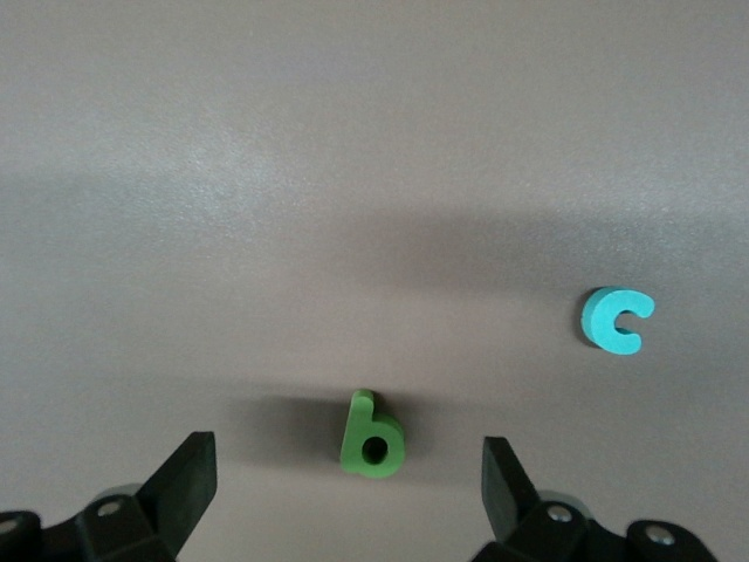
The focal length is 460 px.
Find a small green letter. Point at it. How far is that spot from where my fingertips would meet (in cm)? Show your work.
Where the fingertips would meet: pixel (349, 457), depth ≈ 16.4 cm
Small green letter: pixel (372, 450), depth ≈ 18.5 cm
Forward = object depth - fingertip depth = 18.5 - 16.4 = 2.1 cm
Right of the fingertips ≈ 0.8 cm
Down from the fingertips ≈ 0.5 cm
Total distance = √(forward² + right² + down²) = √(2.1² + 0.8² + 0.5²) = 2.3 cm
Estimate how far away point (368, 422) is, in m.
0.176
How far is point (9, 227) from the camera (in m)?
0.175
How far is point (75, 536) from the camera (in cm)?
10.0
